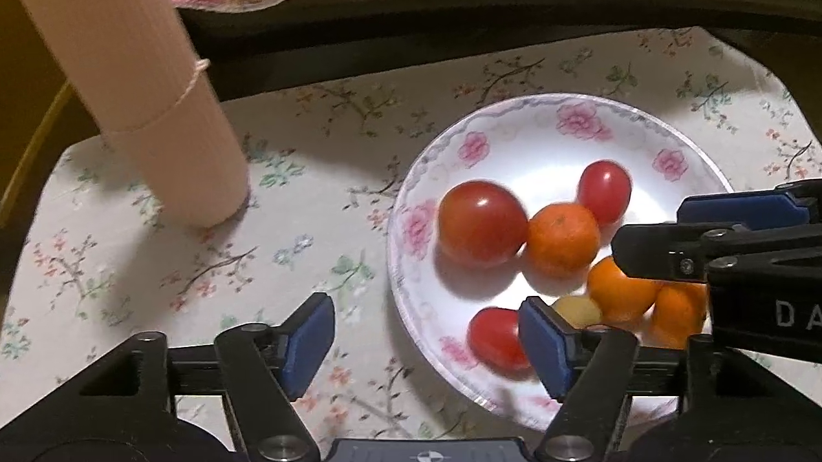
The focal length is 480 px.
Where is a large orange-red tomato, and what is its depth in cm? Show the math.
Pixel: (482, 225)
Opposite edges: (438, 224), (527, 224)
Apparent span = 527 − 438 = 89 px
Actual span ≈ 4.1 cm
Depth = focal length × actual span / apparent span = 480 × 4.1 / 89 = 22.1 cm
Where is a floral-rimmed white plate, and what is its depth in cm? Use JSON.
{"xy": [529, 144], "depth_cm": 26.7}
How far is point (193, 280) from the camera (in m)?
0.245
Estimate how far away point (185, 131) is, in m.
0.208
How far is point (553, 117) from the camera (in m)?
0.266
